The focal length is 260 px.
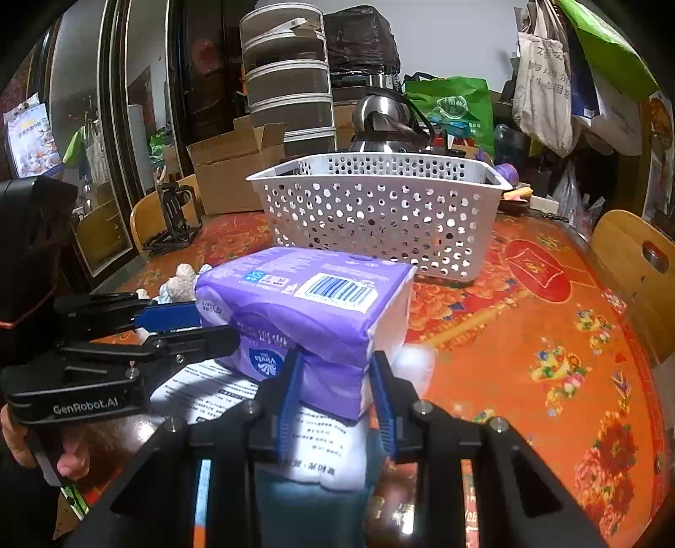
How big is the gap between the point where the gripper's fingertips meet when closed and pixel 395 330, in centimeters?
3.8

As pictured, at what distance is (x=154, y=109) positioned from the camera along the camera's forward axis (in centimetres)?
148.0

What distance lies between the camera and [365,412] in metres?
0.135

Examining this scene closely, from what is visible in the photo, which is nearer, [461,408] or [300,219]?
[461,408]

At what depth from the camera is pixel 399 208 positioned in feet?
0.783

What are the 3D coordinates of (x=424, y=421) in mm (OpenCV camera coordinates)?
(28, 42, 71)

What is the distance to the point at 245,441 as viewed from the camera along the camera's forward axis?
6.3cm

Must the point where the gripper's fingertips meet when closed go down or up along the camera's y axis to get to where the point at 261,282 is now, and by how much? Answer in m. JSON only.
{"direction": "up", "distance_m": 0.040}

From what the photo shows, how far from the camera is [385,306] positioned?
0.118m

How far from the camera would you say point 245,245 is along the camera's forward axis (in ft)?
1.386

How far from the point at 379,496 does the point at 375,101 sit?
54.9cm

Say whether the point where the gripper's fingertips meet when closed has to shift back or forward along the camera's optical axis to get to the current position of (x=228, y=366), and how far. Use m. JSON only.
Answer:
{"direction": "forward", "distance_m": 0.037}

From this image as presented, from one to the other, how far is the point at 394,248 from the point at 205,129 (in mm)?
1178

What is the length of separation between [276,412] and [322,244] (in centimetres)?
24.9

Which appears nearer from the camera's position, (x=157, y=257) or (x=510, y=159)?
(x=157, y=257)

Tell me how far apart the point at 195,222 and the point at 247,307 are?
50.4cm

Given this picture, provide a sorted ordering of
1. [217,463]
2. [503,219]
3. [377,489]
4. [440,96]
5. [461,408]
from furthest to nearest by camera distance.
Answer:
[440,96] > [503,219] > [461,408] > [377,489] > [217,463]

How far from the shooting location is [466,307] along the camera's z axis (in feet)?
0.813

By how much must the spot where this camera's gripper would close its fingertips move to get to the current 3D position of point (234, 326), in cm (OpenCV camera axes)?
(-5.8, -1.5, 1.0)

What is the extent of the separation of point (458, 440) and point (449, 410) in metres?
0.117

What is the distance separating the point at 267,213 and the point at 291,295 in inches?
8.77

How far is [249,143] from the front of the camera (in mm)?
464

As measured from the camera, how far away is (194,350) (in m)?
0.119

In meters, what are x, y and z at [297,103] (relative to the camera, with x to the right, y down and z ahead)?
(-0.093, -0.464, 0.523)

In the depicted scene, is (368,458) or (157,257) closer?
(368,458)

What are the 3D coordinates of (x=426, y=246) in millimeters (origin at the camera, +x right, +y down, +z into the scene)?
(97, -45, 261)

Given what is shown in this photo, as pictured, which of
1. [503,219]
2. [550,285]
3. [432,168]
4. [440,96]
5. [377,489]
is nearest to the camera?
[377,489]
